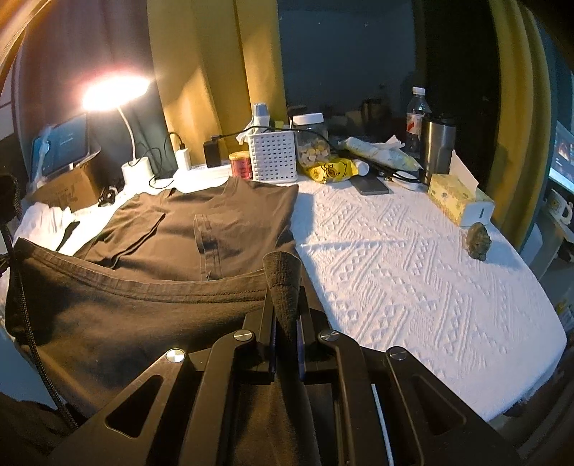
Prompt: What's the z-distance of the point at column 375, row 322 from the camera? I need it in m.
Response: 0.193 metres, roughly.

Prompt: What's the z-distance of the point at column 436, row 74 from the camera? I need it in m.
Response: 0.553 metres, roughly.

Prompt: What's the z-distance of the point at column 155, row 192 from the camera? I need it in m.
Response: 0.502 metres, roughly.

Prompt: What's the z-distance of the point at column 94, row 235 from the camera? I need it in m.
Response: 0.351 metres, roughly.

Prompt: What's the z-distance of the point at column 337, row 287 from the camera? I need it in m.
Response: 0.236 metres, roughly.

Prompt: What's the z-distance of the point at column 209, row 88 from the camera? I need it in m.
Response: 0.419 metres, roughly.

